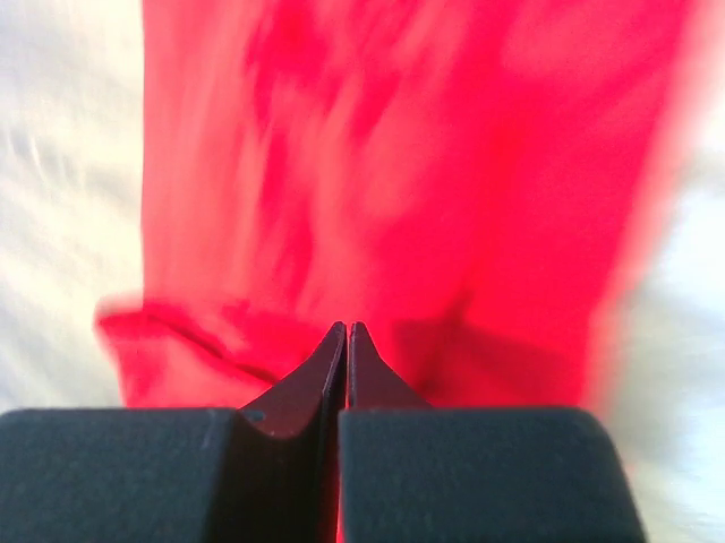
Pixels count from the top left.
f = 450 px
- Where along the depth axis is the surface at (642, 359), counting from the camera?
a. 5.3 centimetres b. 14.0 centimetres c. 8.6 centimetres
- b
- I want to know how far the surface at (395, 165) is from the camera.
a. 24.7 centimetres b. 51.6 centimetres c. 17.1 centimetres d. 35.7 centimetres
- c
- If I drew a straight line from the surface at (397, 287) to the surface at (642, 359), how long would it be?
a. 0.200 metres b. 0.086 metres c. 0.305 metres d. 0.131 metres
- b
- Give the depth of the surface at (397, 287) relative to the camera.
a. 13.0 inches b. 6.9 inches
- b
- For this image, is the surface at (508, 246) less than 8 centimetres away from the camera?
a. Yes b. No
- b
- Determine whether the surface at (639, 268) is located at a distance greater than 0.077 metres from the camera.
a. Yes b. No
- a
